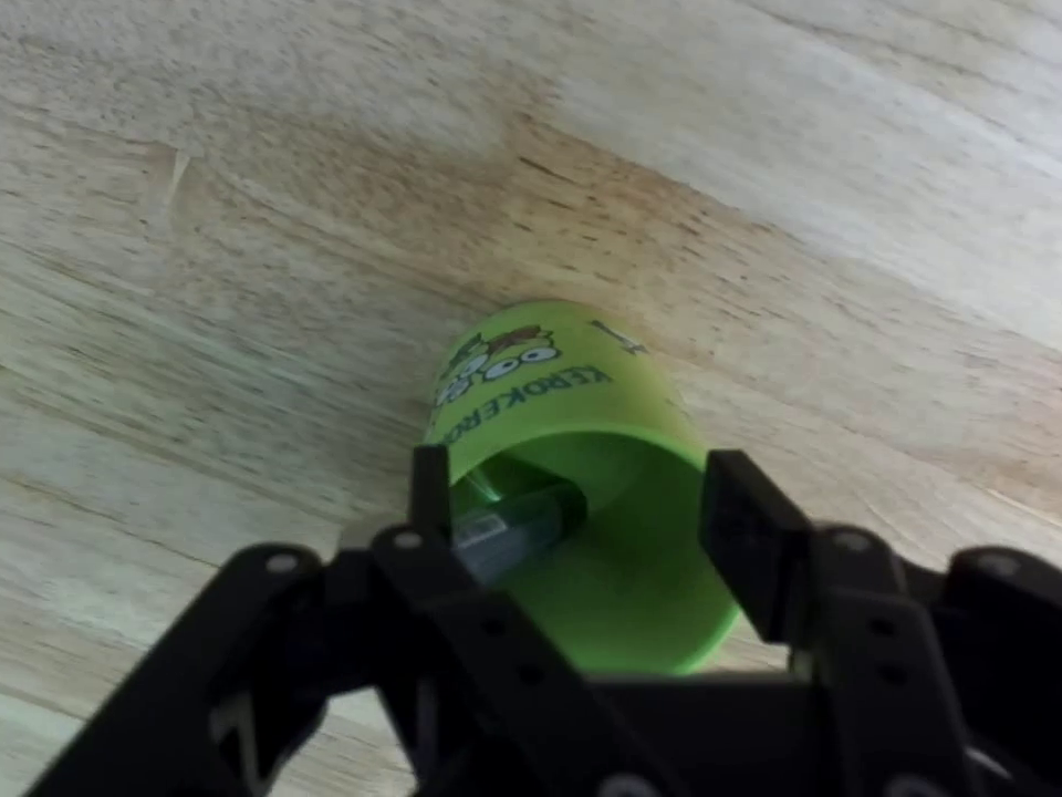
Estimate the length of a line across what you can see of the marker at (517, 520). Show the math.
Real size ≈ 2.3 cm
Edge pixels: (503, 498), (539, 555)
Apparent size = √((539 - 503)² + (555 - 498)²) = 67 px
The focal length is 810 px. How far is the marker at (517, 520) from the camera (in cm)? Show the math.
Distance from the camera = focal length · real size / apparent size = 810 · 2.3 / 67 = 27.8 cm
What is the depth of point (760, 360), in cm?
27.5
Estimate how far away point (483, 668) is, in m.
0.09
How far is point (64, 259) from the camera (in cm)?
27.1
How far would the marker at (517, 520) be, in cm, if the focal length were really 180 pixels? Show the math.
Distance from the camera = focal length · real size / apparent size = 180 · 2.3 / 67 = 6.2 cm
